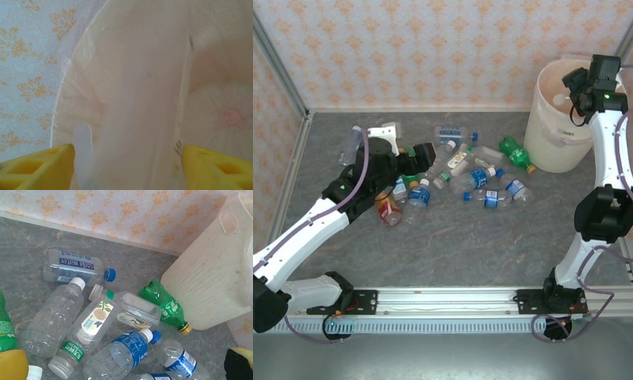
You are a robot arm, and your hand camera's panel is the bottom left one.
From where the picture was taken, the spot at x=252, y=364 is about 7.4cm away.
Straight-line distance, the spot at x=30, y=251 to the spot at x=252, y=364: 46.6cm.
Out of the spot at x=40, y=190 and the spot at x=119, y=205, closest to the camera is the spot at x=40, y=190.
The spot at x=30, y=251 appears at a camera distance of 44.6cm.
